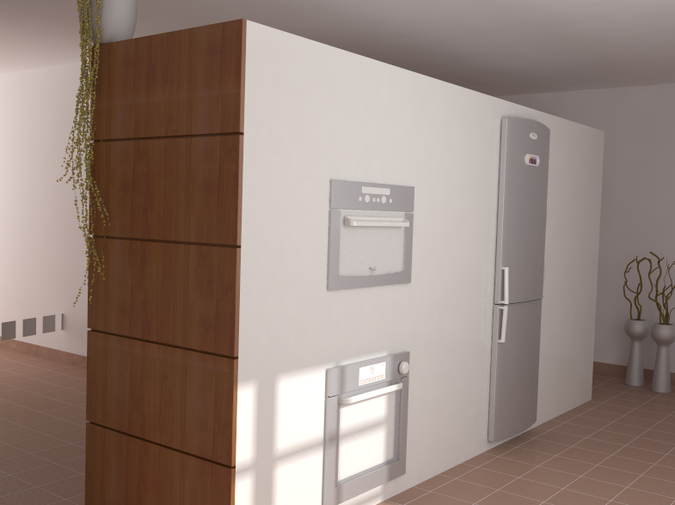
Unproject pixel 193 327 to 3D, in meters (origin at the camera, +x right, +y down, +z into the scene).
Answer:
(-0.54, 0.28, 2.87)

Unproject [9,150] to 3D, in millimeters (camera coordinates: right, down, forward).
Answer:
(-2960, -919, 6975)

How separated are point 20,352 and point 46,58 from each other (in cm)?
260

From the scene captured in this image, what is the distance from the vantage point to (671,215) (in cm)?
625

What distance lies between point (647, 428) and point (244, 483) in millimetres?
3161

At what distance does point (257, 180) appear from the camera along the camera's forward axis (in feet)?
9.12

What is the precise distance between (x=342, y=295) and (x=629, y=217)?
412 cm

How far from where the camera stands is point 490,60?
5601 mm

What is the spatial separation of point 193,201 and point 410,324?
1294 mm

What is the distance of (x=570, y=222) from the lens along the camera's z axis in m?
5.14

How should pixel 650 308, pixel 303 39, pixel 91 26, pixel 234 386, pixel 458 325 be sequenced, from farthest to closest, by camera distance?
pixel 650 308, pixel 458 325, pixel 91 26, pixel 303 39, pixel 234 386

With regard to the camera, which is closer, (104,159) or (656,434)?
(104,159)

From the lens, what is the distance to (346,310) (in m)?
3.24

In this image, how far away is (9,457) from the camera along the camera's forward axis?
13.3 feet

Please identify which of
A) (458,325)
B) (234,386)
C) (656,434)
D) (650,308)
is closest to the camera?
(234,386)

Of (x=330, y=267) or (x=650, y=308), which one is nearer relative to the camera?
(x=330, y=267)

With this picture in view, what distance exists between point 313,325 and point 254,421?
1.51 ft

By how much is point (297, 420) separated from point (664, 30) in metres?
3.29

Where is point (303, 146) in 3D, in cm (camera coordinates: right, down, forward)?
(-13, -41, 297)

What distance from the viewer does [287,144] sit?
2895mm

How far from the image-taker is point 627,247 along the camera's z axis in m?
6.48

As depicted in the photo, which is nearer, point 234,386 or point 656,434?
point 234,386

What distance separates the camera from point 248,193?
275cm
